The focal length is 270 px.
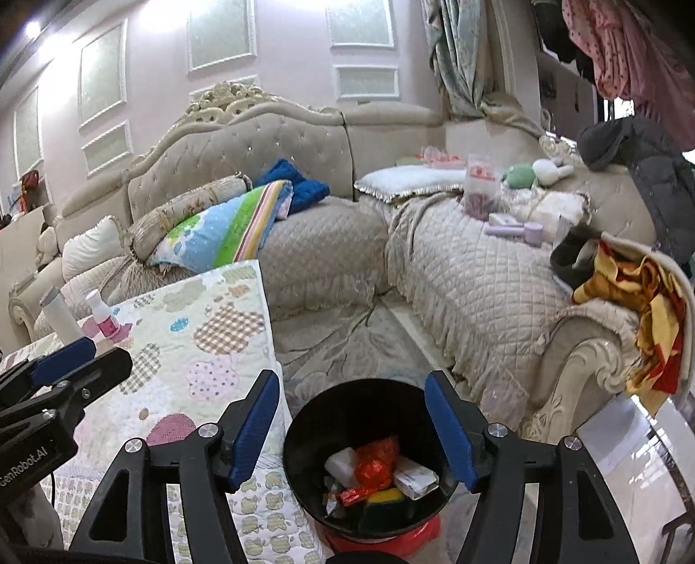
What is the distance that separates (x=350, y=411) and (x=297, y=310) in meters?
0.908

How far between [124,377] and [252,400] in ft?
0.296

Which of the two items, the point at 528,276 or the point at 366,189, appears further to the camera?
the point at 366,189

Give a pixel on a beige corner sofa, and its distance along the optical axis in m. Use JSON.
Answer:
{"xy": [471, 293], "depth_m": 0.717}

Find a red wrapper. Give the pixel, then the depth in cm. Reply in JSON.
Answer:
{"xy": [376, 463], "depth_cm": 31.8}

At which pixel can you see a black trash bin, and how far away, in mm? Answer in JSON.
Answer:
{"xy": [346, 397], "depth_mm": 334}

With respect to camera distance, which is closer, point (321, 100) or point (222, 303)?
point (222, 303)

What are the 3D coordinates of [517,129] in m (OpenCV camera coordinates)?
(0.911, -0.851, 1.112)

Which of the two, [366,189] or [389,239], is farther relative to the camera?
[366,189]

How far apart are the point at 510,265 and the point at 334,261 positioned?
0.716 metres

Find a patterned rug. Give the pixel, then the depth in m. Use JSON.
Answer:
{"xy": [346, 342], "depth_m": 1.079}

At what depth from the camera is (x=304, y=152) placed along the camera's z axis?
148.4cm

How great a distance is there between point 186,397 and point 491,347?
672 millimetres

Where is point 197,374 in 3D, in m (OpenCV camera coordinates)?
(-0.220, 0.130, 0.341)

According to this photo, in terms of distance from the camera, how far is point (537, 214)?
0.815m

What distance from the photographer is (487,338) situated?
2.095ft

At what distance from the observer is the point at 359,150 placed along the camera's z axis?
1646 millimetres

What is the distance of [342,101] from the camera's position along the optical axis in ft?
5.304

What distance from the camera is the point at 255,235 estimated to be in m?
1.071

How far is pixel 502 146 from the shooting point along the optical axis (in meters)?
1.225

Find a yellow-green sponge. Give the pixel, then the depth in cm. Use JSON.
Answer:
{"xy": [384, 497], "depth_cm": 28.6}

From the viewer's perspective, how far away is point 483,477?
0.186 feet
